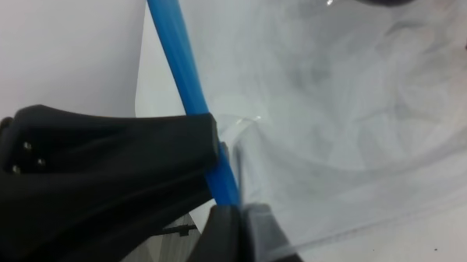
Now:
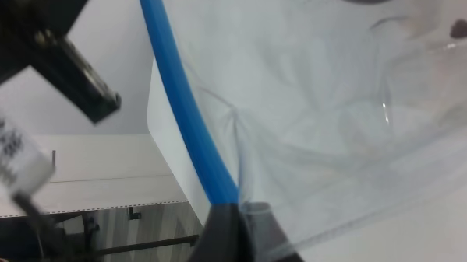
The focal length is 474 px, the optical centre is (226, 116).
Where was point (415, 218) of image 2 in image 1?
[400, 205]
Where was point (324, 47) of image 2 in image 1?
[312, 34]
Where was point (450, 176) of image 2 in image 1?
[434, 163]
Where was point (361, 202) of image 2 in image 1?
[347, 189]
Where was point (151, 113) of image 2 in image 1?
[140, 102]
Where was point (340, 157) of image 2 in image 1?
[327, 144]
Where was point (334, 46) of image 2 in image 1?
[322, 33]
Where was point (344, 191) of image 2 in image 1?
[330, 178]
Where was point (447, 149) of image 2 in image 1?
[432, 136]
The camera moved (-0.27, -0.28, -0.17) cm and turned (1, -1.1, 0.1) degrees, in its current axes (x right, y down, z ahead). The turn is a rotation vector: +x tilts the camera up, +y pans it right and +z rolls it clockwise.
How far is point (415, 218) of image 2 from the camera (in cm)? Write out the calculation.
In image 1: (400, 205)
Lens distortion: small
Corrected for the turn = (400, 205) rotated by (-1, 1.1, -0.1) degrees = (411, 214)
Shift in x = 411 - 415 = -4 px, too small to triangulate
Depth ≈ 26.5 cm
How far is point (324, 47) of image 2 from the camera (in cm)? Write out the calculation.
In image 1: (312, 34)
Lens distortion: small
Corrected for the turn = (312, 34) rotated by (-1, 1.1, -0.1) degrees = (321, 42)
Shift in y = 42 - 47 = -5 px, too small to triangulate
Depth ≈ 33.5 cm
